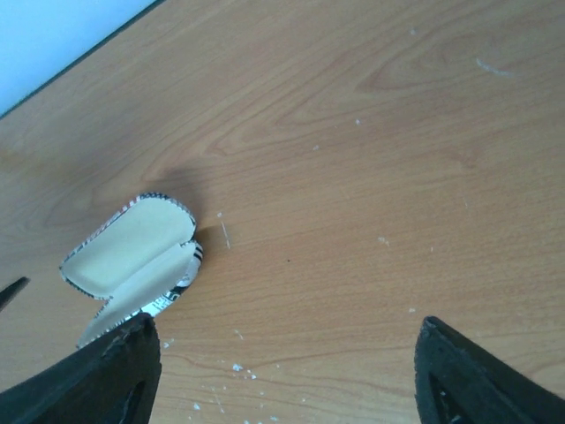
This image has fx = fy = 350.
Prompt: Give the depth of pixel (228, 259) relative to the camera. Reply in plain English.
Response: Pixel (228, 259) sits 11.4 inches from the camera.

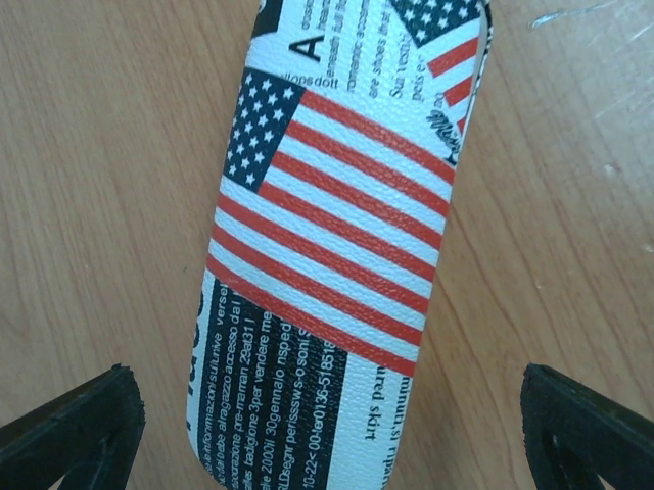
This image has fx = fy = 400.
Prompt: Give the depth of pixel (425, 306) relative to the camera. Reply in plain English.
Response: Pixel (425, 306) sits 3.9 inches from the camera.

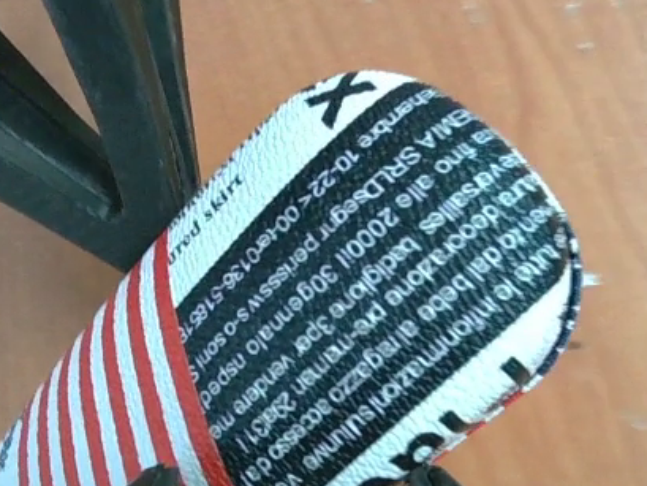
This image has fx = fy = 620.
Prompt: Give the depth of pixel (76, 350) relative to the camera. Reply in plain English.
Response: Pixel (76, 350) sits 4.7 inches from the camera.

